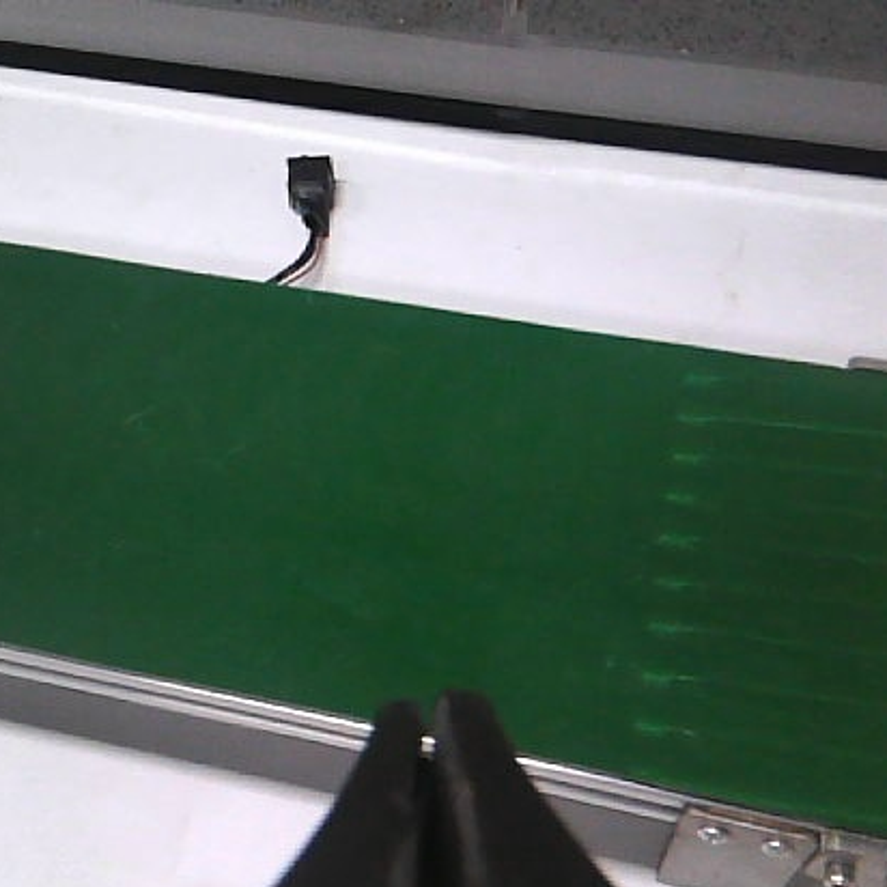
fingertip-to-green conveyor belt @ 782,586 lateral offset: Right 0.095 m.
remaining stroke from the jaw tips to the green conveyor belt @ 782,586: 0.172 m.
